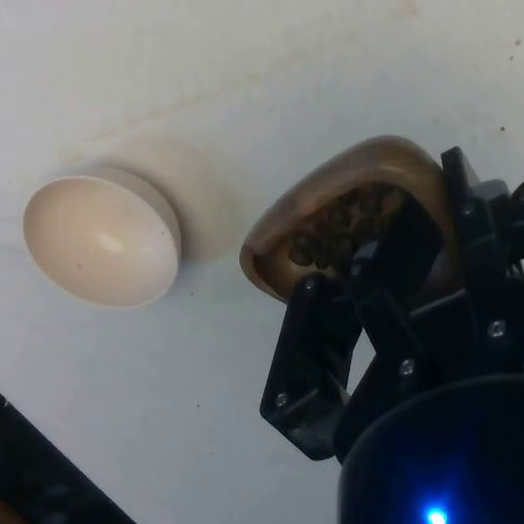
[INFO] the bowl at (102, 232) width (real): 12.0 cm
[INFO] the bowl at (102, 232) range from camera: 56.5 cm
